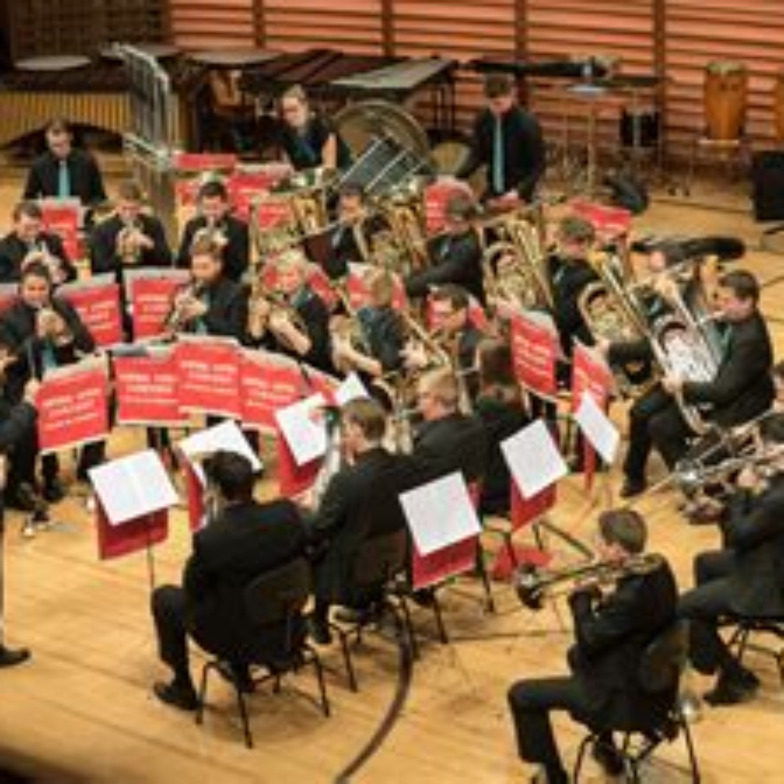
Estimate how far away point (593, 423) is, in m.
10.164
